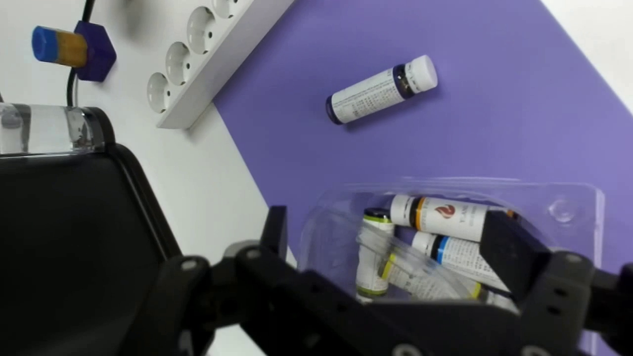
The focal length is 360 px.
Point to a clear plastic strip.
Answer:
[408,253]

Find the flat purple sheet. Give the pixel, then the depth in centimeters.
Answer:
[465,128], 24.3 centimeters

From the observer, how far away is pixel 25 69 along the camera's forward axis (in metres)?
0.625

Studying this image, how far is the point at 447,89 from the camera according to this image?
246 mm

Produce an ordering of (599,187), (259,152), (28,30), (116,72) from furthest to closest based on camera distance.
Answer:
(28,30)
(116,72)
(259,152)
(599,187)

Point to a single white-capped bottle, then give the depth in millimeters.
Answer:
[371,96], 252 millimeters

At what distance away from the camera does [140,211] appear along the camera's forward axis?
17.92 inches

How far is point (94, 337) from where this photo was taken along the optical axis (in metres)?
0.359

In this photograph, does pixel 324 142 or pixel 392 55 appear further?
pixel 324 142

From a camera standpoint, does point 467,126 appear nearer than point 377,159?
Yes

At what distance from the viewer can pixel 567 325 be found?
8.0 cm

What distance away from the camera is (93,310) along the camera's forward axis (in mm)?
369

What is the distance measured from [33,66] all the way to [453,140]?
2.263 feet

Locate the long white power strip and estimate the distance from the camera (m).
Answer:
(228, 66), 0.340 m

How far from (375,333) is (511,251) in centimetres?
8.7

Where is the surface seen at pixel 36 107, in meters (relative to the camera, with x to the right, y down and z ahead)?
(-0.353, -0.092, 0.456)

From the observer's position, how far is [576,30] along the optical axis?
20.4 cm

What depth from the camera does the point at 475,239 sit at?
228 millimetres

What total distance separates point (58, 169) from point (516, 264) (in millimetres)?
479

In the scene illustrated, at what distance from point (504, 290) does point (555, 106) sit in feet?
0.375

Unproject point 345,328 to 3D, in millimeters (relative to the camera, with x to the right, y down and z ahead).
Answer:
(6, 32, 78)
